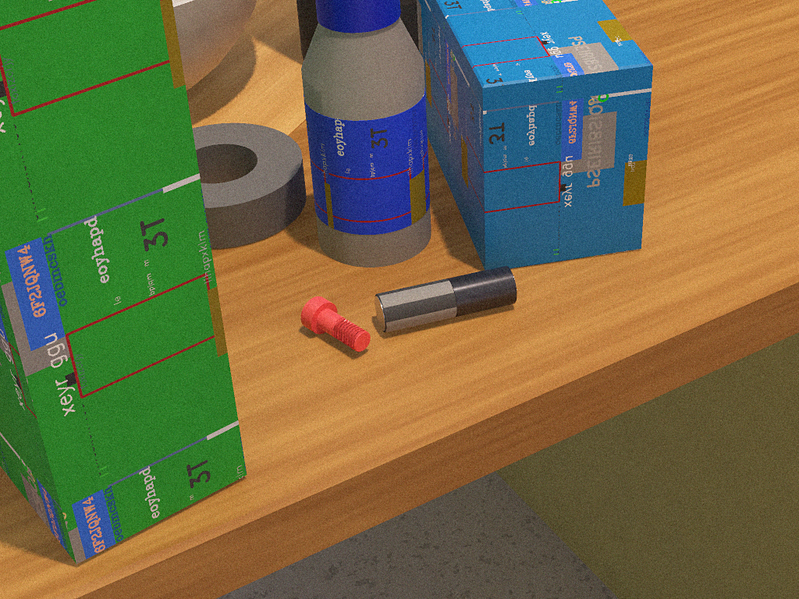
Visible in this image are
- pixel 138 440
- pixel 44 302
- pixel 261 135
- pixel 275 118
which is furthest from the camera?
pixel 275 118

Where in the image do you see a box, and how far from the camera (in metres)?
(537, 125), 0.483 metres

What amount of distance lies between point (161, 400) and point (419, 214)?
6.31 inches

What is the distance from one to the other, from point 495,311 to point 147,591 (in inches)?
6.44

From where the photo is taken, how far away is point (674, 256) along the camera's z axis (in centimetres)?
51.9

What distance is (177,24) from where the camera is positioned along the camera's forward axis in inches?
22.52

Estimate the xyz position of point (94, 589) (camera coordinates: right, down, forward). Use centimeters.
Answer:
(-9.0, 8.5, 39.8)

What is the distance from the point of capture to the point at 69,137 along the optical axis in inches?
13.23

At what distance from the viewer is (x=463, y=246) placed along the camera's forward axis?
0.532m

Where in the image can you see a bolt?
(333,324)

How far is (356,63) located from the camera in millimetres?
478

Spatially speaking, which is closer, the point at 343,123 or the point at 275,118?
the point at 343,123

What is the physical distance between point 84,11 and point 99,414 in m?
0.117

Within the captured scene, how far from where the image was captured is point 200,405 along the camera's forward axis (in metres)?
0.404

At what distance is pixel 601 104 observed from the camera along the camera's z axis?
1.584 ft

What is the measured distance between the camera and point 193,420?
40.5 centimetres

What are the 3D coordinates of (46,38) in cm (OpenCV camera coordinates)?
(-8.3, -6.1, 32.0)

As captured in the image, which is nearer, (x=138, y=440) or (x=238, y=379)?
(x=138, y=440)

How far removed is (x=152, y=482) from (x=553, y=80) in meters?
0.195
